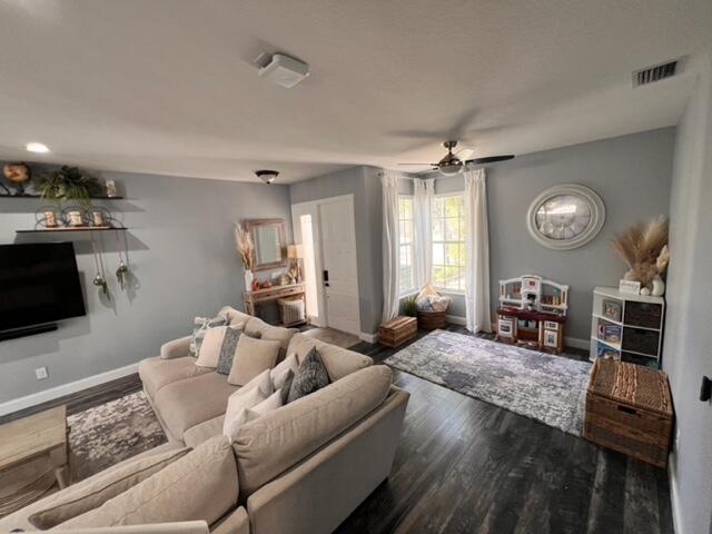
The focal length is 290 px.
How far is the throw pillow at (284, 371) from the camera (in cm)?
198.1
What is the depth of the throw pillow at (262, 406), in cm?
168.1
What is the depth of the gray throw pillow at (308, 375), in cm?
180.3
